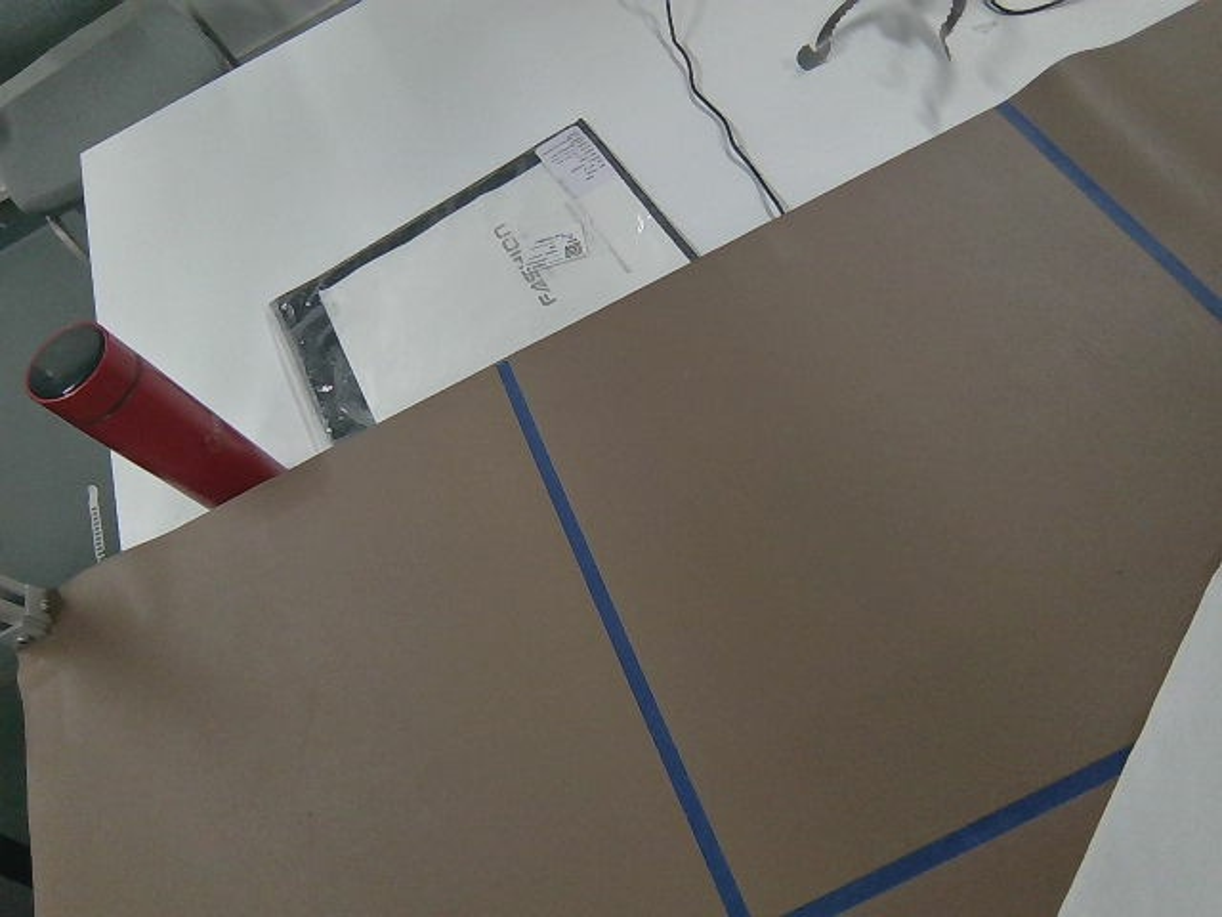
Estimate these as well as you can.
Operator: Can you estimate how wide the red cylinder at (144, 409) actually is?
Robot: Approximately 0.060m.
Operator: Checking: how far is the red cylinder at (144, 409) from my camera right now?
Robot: Approximately 0.591m.
